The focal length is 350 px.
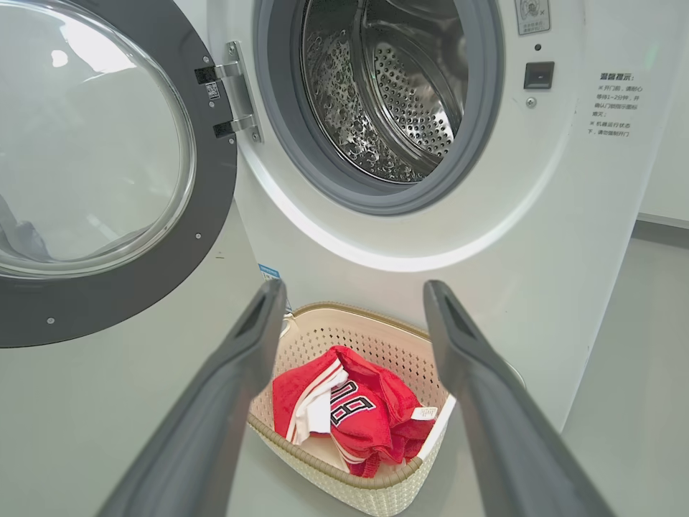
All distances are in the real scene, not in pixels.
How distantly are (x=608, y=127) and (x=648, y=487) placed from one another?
0.460m

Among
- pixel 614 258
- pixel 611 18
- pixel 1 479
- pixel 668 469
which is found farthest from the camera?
pixel 1 479

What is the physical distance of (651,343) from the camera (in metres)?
0.613

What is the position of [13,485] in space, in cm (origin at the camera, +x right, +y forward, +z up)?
(-55.8, 52.9, -38.1)

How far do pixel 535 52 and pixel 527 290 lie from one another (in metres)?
0.231

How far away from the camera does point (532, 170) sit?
34.8 centimetres

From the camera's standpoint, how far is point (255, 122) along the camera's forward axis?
1.687ft

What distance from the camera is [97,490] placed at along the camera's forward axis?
512 millimetres

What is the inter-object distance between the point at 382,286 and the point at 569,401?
287 millimetres

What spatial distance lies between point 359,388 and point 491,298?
8.61 inches

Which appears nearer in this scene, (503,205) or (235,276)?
(503,205)

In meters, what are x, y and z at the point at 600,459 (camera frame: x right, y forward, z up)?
(0.354, 0.459, -0.278)

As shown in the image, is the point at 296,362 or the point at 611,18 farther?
the point at 296,362

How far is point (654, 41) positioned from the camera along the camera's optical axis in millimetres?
246

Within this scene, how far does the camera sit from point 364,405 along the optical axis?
0.472m

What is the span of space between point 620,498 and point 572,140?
0.444m

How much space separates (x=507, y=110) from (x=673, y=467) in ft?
1.686

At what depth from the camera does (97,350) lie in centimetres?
82.5

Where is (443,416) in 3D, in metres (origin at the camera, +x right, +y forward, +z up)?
(0.114, 0.393, -0.182)

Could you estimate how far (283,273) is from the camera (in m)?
0.670

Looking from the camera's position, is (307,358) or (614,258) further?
(307,358)

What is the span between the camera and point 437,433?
37.8 cm

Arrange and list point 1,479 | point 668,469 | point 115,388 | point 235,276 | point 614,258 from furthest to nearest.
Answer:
point 235,276
point 115,388
point 1,479
point 668,469
point 614,258
